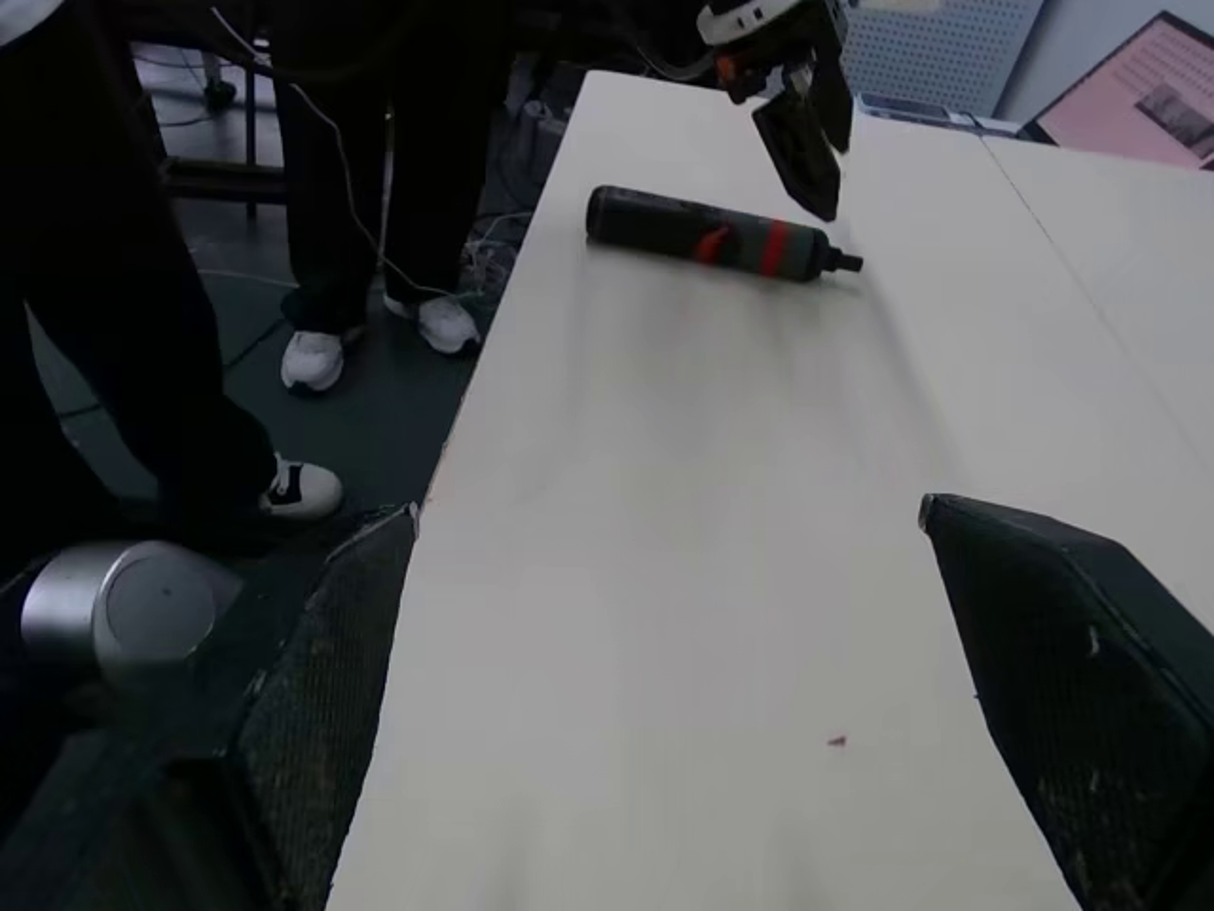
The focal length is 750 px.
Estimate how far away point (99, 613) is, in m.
0.371
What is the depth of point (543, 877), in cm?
21.1
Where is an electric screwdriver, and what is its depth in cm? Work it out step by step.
Pixel: (630, 219)
Opposite edges: (589, 211), (861, 265)
Size in the image = sqrt((861 - 589)^2 + (265 - 211)^2) = 277 px
True size: about 16.8 cm
Distance = focal length * true size / size in the image = 750 * 16.8 / 277 = 45.5 cm
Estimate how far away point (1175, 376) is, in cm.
42.5
